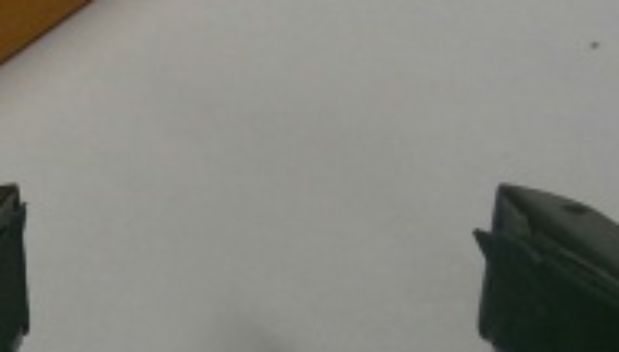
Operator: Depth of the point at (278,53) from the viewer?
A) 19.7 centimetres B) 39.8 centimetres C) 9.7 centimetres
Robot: A)
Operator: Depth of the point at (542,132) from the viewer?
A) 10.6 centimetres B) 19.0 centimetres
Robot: B)
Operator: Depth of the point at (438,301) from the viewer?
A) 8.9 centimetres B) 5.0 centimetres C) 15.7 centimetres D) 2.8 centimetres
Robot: C)
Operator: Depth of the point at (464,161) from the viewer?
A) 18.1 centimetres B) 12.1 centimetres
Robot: A)
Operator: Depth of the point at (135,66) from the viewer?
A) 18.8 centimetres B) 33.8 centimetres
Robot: A)
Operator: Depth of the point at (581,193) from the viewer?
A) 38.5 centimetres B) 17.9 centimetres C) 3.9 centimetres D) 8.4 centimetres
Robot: B)
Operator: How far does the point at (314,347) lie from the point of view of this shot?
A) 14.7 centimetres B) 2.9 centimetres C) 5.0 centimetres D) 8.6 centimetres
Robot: A)
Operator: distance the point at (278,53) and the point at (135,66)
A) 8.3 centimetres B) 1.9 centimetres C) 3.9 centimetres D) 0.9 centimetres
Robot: C)
